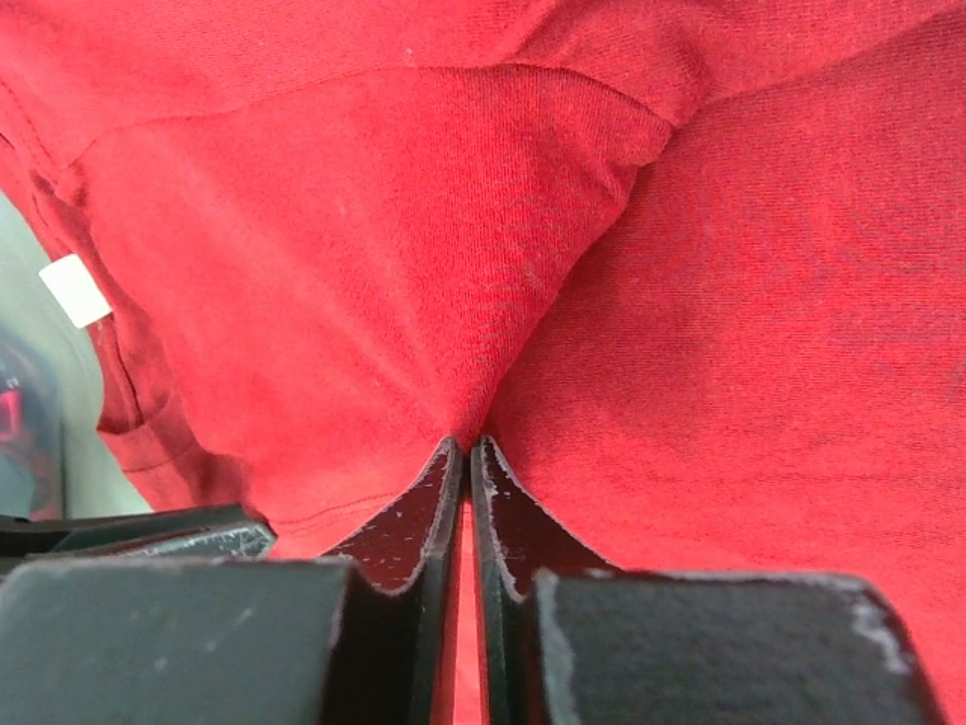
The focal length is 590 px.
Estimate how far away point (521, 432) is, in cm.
17.0
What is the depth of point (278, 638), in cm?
3.1
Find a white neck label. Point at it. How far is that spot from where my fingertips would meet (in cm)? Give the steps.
Where the fingertips would meet: at (468, 448), depth ≈ 14.9 cm
White neck label: at (76, 290), depth ≈ 23.7 cm
Ahead = object depth − fingertip depth = 23.7 − 14.9 = 8.8 cm
Right of the fingertips ≈ -16.1 cm
Down from the fingertips ≈ -5.1 cm
Total distance = √(ahead² + right² + down²) = √(8.8² + (-16.1)² + (-5.1)²) = 19.0 cm
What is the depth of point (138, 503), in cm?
30.2
